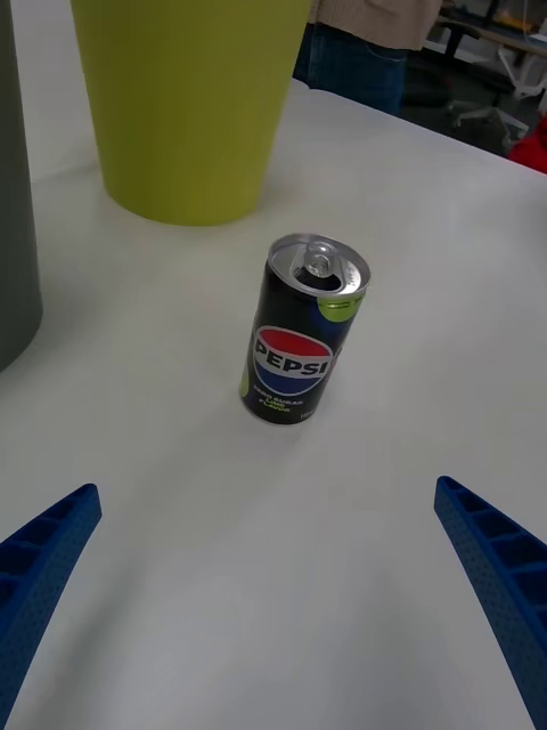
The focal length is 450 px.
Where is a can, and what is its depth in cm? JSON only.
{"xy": [303, 329], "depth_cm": 21.9}
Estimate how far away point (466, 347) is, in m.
0.368
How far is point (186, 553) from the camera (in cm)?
21.7
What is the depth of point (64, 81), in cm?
61.5
